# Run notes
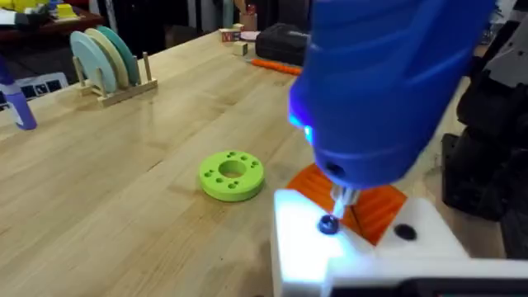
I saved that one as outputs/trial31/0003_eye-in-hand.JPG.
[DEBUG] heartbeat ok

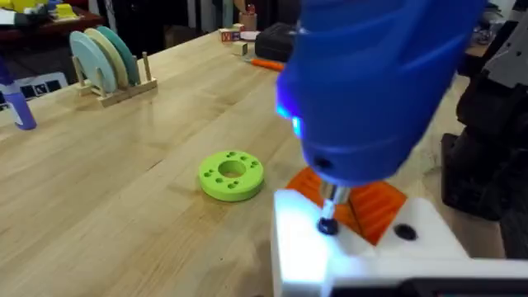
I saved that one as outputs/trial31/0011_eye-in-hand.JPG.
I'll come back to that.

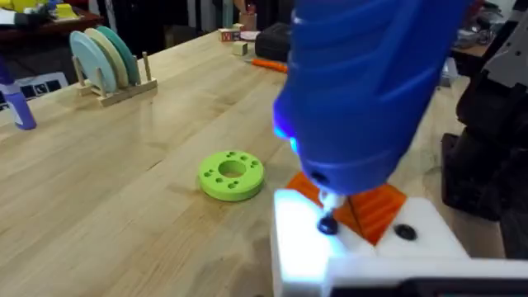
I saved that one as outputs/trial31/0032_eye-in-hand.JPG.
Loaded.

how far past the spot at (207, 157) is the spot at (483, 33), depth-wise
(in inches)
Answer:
33.5 inches
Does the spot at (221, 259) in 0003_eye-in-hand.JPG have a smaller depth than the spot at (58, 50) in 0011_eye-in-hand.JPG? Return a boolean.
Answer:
true
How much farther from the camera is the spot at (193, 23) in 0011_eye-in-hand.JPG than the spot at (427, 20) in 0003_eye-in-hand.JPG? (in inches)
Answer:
99.4 inches
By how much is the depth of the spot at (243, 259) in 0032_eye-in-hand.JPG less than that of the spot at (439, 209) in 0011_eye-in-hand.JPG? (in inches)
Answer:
3.4 inches
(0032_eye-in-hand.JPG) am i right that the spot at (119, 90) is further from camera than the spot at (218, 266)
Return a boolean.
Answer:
true
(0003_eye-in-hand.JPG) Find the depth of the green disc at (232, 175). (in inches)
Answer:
16.6 inches
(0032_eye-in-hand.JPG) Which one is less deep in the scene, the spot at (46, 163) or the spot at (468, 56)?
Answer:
the spot at (46, 163)
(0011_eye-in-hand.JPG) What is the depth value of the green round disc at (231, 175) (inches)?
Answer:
16.6 inches
